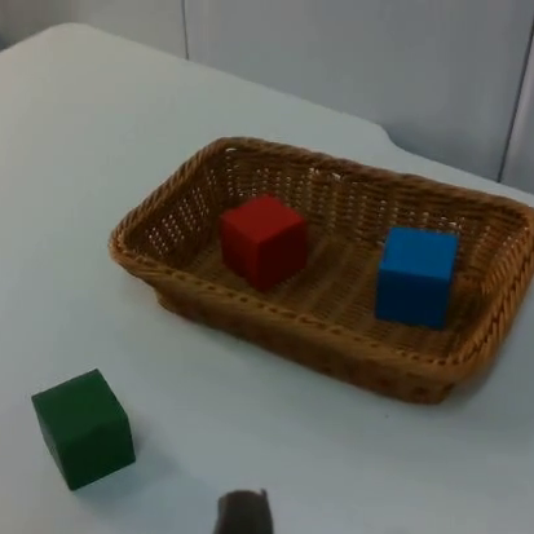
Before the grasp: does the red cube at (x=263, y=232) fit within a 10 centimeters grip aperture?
Yes
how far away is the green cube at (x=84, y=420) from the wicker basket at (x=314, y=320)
In the real scene, the wicker basket at (x=314, y=320) and the green cube at (x=84, y=420) are separated by 16.5 centimeters, point to point.
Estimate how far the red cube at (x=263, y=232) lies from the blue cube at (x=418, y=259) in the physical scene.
In the real scene, the blue cube at (x=418, y=259) and the red cube at (x=263, y=232) are separated by 11.7 centimeters, point to point.
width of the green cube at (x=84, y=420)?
To grasp the green cube at (x=84, y=420), the gripper must open about 5.2 centimeters.
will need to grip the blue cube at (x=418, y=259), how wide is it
The estimated width of the blue cube at (x=418, y=259) is 4.9 centimeters.
